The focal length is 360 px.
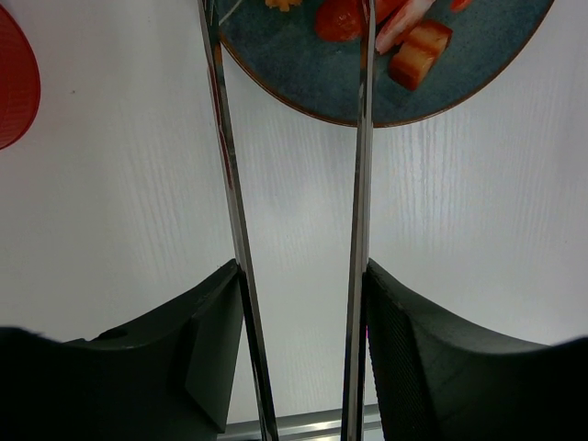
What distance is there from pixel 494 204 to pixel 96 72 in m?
0.29

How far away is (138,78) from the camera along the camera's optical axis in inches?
8.89

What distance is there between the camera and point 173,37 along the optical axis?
219 mm

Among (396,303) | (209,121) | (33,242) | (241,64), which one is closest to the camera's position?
(396,303)

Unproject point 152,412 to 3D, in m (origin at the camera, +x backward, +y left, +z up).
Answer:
(-0.064, 0.027, -0.035)

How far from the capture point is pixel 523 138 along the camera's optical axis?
255 millimetres

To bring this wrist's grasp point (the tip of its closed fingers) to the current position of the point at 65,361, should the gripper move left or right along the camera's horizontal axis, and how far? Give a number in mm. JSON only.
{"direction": "left", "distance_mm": 30}

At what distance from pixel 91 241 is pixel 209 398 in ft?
0.70

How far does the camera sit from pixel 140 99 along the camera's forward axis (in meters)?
0.23

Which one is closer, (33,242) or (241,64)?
(241,64)

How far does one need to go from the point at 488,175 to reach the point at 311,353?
202 mm

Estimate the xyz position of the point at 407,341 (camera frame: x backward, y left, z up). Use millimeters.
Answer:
(-81, -25, -27)

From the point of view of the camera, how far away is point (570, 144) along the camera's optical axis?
10.17 inches

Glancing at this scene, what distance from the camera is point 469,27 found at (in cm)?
21.3

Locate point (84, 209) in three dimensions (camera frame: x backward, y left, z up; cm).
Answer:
(-25.4, 15.3, 0.8)

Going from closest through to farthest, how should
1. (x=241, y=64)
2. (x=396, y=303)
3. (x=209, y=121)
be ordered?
(x=396, y=303), (x=241, y=64), (x=209, y=121)

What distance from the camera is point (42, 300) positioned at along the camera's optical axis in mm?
278

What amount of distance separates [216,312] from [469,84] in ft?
0.66

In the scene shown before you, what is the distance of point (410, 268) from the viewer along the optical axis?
28.8 centimetres

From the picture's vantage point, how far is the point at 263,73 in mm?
207

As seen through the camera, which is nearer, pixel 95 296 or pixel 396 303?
pixel 396 303

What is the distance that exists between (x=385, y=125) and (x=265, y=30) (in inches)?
3.53

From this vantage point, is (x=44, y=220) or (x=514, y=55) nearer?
(x=514, y=55)

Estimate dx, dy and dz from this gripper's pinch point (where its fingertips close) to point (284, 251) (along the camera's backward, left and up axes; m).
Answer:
(-0.126, 0.012, -0.004)

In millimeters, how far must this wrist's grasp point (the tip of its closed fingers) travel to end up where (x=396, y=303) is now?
60

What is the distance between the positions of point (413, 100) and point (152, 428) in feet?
0.71

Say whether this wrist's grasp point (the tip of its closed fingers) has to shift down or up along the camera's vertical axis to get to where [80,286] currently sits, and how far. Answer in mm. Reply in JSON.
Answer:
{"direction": "down", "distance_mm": 31}
